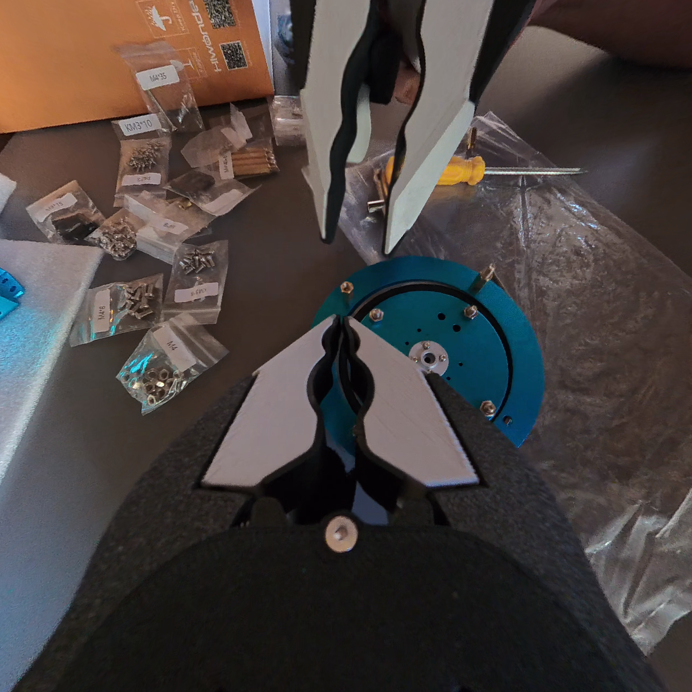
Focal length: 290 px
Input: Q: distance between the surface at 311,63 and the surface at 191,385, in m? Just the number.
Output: 0.172
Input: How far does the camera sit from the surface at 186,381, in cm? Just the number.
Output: 17.2
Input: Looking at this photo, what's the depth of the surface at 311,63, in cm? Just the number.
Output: 12.4
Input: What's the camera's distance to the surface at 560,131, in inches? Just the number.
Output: 9.1
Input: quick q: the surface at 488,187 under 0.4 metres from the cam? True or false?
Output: True
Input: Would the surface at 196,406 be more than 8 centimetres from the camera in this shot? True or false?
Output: True
